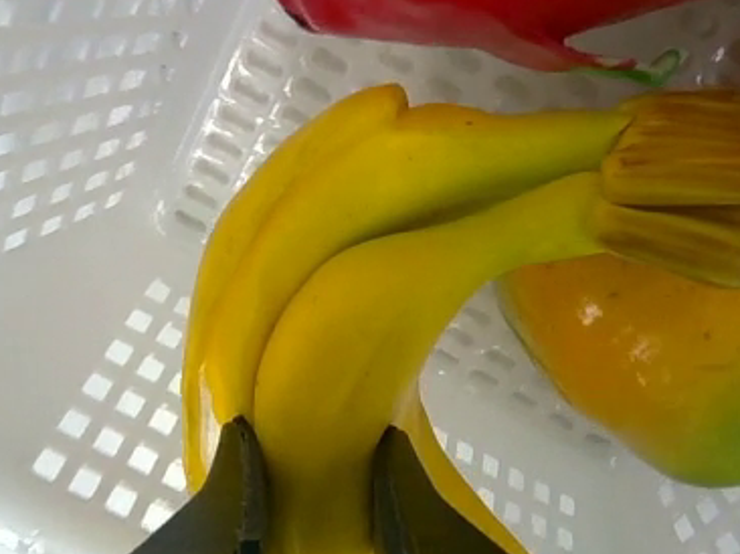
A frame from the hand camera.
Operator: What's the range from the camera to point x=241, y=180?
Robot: 24.3 centimeters.
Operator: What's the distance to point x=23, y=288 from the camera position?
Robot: About 20.3 centimeters.
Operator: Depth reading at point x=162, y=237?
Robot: 25.3 centimeters.
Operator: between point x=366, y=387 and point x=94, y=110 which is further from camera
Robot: Point x=94, y=110 is the more distant one.
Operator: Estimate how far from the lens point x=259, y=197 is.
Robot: About 13.5 centimeters from the camera.
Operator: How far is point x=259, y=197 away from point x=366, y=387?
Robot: Roughly 3.7 centimeters.
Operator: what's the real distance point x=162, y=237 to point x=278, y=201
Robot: Somewhere around 13.0 centimeters.
